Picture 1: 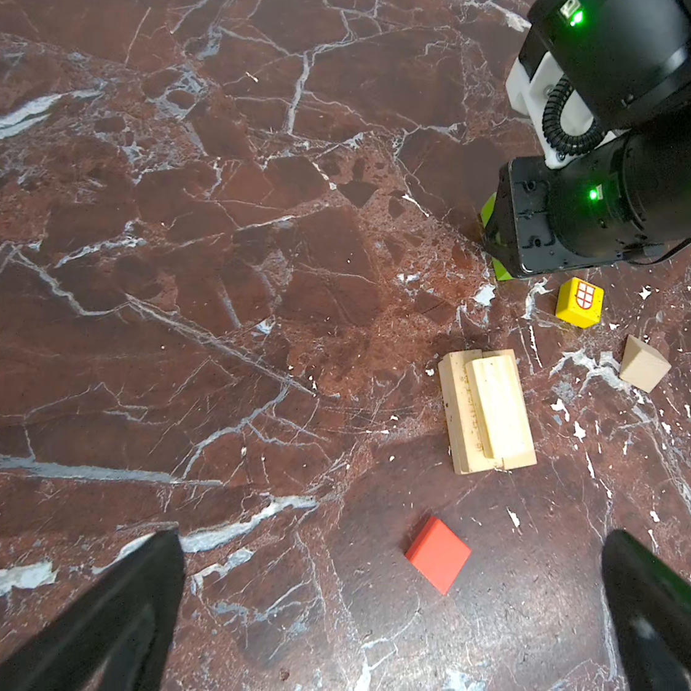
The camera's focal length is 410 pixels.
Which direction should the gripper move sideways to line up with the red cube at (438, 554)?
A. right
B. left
A
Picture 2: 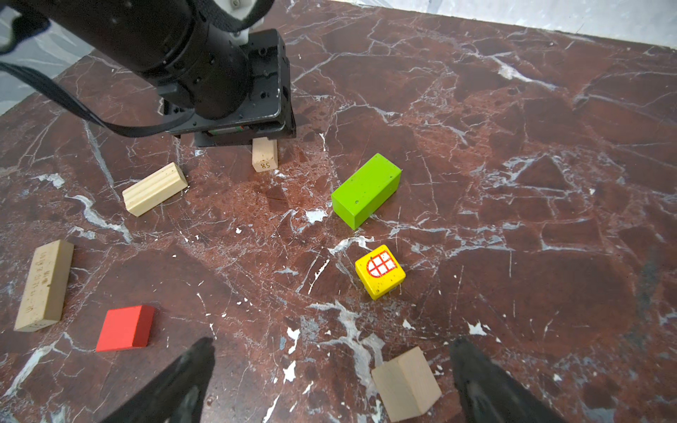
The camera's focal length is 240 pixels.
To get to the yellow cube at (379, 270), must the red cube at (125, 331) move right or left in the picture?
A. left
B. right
B
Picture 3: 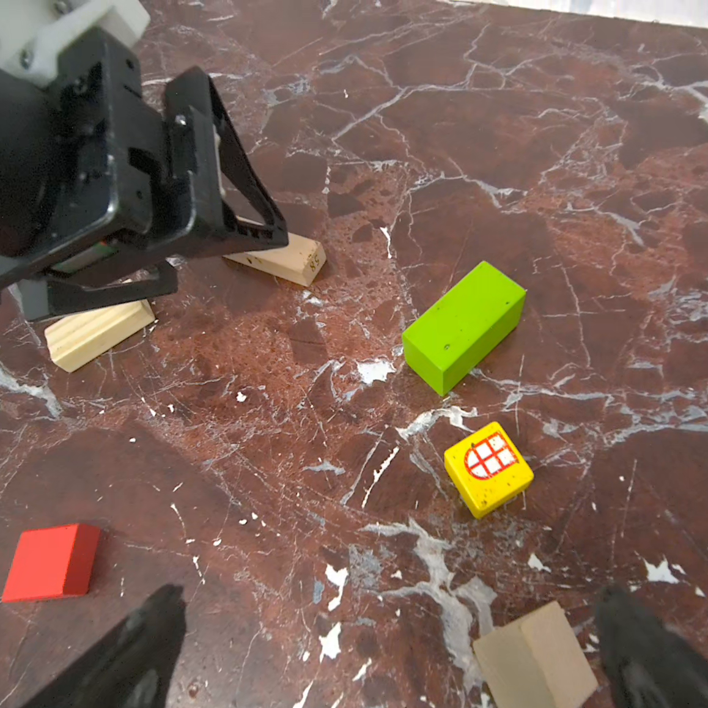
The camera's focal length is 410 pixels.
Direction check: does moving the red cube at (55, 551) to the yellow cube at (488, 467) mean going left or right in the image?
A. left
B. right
B
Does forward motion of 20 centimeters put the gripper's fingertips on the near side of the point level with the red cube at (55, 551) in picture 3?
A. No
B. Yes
A
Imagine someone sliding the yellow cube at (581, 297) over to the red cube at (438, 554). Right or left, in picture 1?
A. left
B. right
A
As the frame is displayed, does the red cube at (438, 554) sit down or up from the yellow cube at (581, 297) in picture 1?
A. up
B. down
B
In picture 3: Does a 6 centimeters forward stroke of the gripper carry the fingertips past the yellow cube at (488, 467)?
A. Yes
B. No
B
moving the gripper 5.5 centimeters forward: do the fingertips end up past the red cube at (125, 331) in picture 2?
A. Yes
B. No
B
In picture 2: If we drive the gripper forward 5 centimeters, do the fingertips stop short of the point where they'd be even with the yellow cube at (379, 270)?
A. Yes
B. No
A
